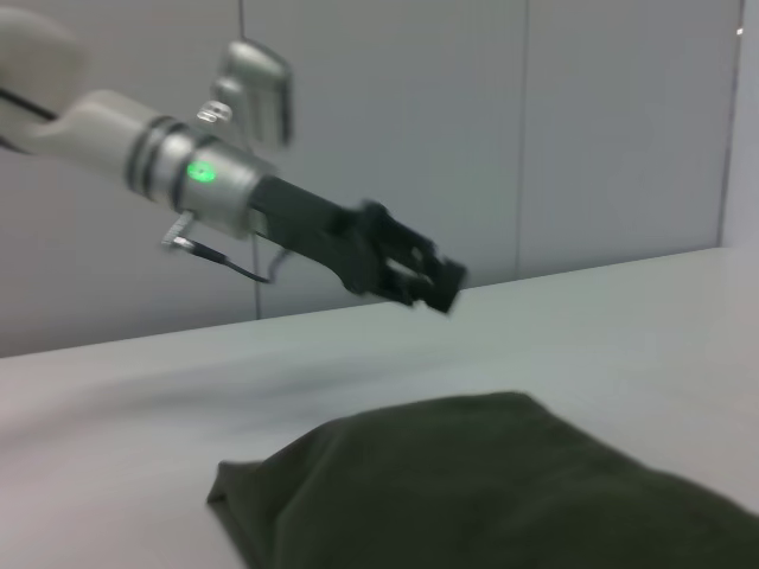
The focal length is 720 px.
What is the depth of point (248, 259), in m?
0.891
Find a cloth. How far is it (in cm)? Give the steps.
Position in the image: (472, 483)
Edge pixels: (216, 481), (687, 481)
Span in the image = 687 − 216 = 471 px
Real span ≈ 28.6 cm
Distance from the camera = focal length × real span / span in the image = 720 × 28.6 / 471 = 43.7 cm
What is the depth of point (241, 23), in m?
0.834
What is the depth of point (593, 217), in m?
1.096
